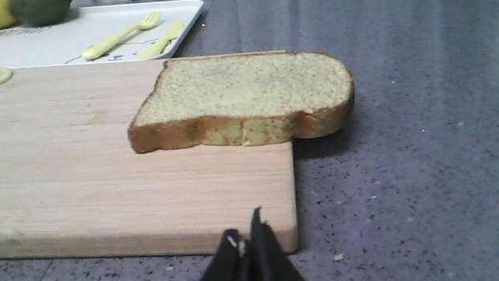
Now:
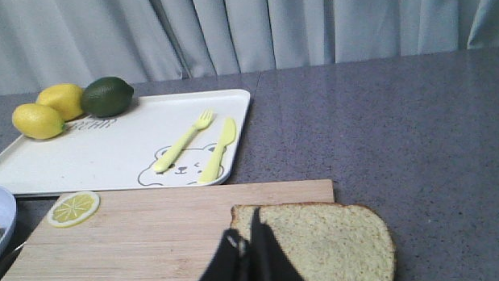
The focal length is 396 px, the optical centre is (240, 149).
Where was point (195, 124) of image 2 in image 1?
[138, 26]
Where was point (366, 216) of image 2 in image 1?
[321, 60]
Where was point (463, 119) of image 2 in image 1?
[431, 15]
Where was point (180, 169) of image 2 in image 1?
[114, 57]
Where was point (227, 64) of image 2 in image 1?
out of view
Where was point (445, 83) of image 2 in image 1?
out of view
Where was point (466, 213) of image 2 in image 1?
[433, 75]
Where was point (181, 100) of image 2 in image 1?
[128, 11]
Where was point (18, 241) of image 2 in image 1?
out of view
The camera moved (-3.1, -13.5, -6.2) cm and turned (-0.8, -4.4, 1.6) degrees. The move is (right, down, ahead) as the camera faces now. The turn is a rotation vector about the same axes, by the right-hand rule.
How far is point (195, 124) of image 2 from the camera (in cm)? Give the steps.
In image 1: (138, 26)
Lens distortion: small
Without the rotation = (138, 26) rotated by (0.8, 4.4, -1.6) degrees = (166, 24)
Parallax in y = 24 - 124 = -100 px
Pixels from centre = 24 - 149 = -125 px
Depth = (focal length × move down - pixels from centre × move ahead) / parallax = (396 × (-13.5) - (-125) × (-6.2)) / (-100) = (-5346 - 775) / (-100) = -6121 / (-100) = 61.2 cm
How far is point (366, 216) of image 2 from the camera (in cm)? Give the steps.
In image 1: (321, 60)
Lens distortion: small
Without the rotation = (321, 60) rotated by (0.8, 4.4, -1.6) degrees = (351, 50)
Parallax in y = 50 - 216 = -166 px
Pixels from centre = 50 - 149 = -99 px
Depth = (focal length × move down - pixels from centre × move ahead) / parallax = (396 × (-13.5) - (-99) × (-6.2)) / (-166) = (-5346 - 613.8) / (-166) = -5959.8 / (-166) = 35.9 cm
